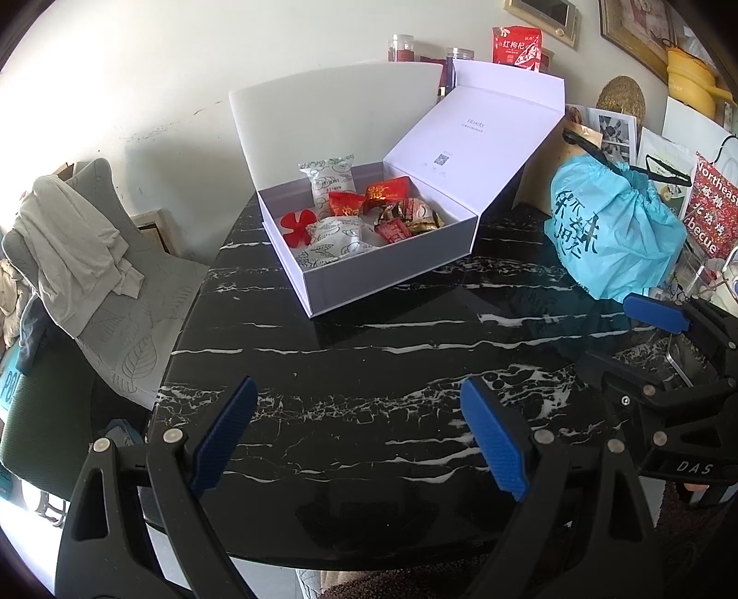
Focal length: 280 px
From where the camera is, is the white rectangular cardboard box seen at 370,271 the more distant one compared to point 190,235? No
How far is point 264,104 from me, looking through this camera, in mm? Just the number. 331
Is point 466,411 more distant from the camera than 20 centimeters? No
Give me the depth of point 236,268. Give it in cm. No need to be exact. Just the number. 35
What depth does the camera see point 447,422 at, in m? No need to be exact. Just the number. 0.20
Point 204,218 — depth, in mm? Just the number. 777
